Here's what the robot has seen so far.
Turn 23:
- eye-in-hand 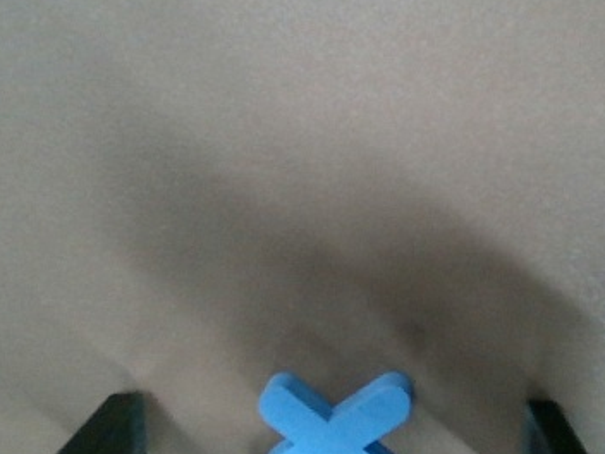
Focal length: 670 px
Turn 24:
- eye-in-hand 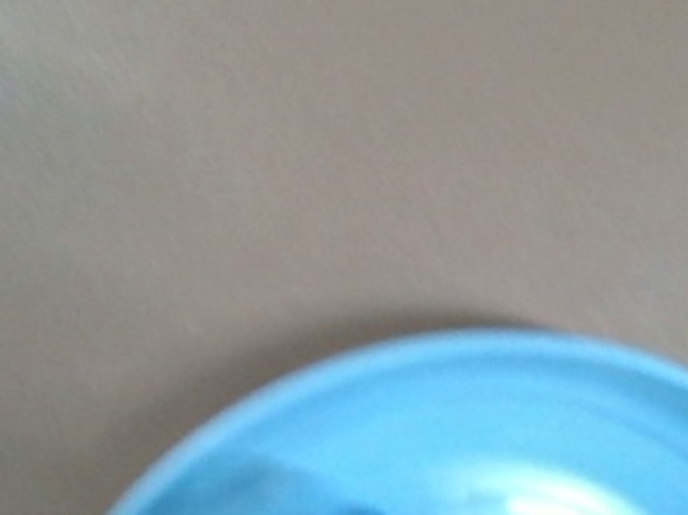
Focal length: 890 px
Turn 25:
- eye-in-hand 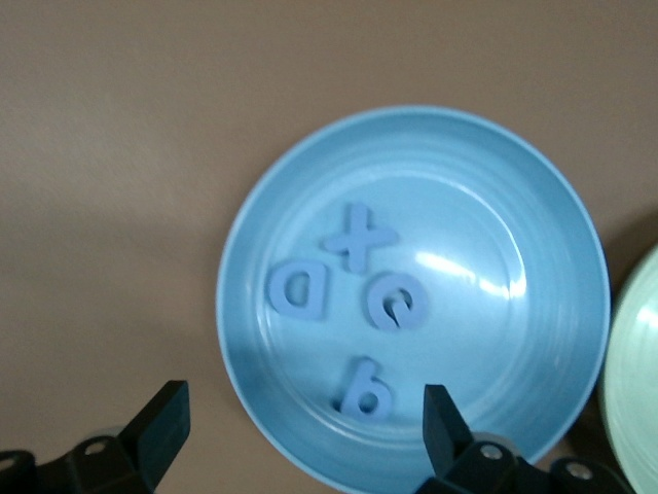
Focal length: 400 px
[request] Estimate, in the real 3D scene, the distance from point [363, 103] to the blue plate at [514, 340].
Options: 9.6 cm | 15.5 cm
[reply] 15.5 cm
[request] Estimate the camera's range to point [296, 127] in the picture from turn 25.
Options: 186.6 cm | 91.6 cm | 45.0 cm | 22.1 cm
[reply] 22.1 cm
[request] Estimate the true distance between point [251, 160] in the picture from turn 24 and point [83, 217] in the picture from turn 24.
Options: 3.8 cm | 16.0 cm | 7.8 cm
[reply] 3.8 cm
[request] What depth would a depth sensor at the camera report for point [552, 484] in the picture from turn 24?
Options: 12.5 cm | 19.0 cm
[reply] 19.0 cm
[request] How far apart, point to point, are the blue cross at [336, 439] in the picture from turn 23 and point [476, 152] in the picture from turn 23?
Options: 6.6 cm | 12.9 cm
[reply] 6.6 cm
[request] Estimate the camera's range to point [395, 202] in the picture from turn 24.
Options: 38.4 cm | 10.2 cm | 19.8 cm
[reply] 19.8 cm
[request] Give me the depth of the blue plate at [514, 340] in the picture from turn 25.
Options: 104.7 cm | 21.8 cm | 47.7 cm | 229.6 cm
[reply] 21.8 cm
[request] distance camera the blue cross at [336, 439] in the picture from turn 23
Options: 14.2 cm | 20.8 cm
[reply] 14.2 cm
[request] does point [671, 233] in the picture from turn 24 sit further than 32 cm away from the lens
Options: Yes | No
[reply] No
